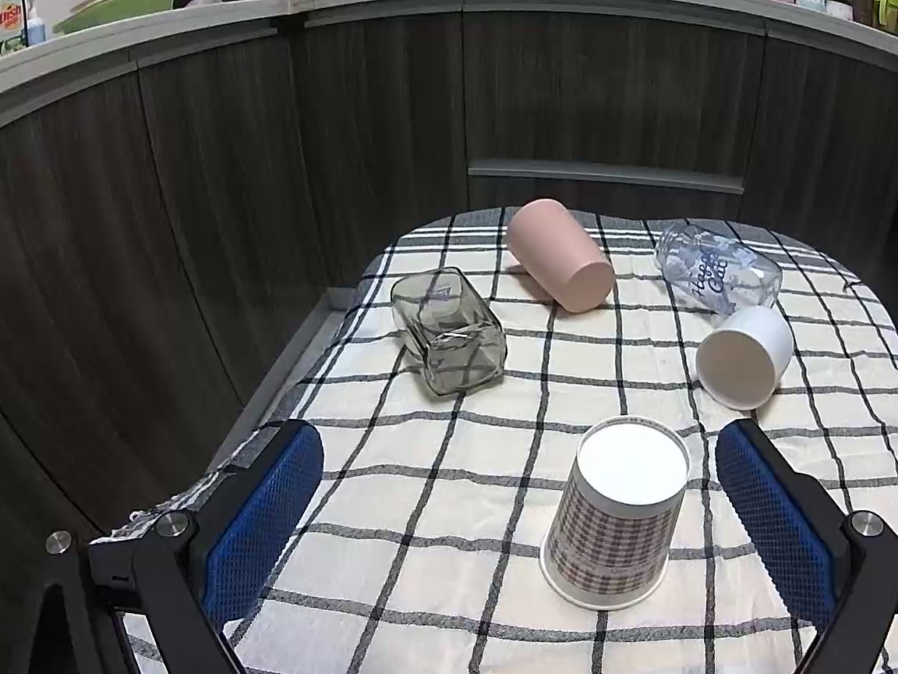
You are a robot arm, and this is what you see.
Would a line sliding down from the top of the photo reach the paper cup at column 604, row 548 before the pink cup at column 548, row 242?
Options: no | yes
no
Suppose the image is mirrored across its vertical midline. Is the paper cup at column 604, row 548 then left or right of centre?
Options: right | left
left
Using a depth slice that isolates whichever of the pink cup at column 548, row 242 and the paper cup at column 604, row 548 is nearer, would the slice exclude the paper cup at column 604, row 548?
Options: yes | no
no
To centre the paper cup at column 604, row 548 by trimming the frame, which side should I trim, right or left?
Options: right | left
left
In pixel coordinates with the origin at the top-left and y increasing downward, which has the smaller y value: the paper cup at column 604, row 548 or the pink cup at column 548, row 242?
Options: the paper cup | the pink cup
the pink cup
